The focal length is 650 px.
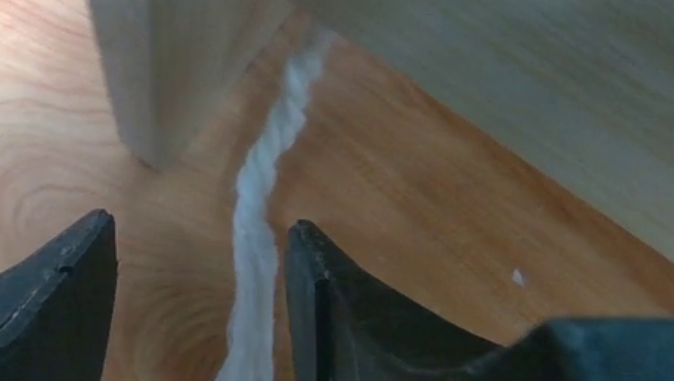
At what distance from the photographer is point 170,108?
0.415 feet

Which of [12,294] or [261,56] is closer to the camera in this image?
[12,294]

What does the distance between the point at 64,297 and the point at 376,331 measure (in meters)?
0.047

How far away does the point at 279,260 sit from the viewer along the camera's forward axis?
0.536 feet

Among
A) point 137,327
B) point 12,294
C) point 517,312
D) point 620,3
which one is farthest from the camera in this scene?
point 517,312

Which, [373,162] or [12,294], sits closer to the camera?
[12,294]

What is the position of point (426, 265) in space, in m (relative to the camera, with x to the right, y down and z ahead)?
(0.022, 0.019, 0.173)

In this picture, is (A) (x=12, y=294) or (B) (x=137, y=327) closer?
(A) (x=12, y=294)

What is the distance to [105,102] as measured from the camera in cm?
16.3

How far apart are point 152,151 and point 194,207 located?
2.1 cm

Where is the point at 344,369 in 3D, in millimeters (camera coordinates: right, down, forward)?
(0, 19, 72)

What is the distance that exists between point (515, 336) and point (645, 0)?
0.121 metres

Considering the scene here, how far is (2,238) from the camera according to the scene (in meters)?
0.148

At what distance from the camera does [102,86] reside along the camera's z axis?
0.537 feet

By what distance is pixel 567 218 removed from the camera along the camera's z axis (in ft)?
0.609

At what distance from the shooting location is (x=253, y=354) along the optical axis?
0.156 meters

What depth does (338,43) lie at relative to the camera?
18.3 cm

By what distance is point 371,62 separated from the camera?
0.184 metres

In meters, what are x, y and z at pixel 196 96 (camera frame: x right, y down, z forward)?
(-0.031, -0.021, 0.139)

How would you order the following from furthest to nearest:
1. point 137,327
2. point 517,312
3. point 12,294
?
point 517,312 > point 137,327 > point 12,294

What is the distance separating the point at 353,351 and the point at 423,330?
0.041 ft

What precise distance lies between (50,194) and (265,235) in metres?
0.055

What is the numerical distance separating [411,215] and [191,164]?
0.059 m
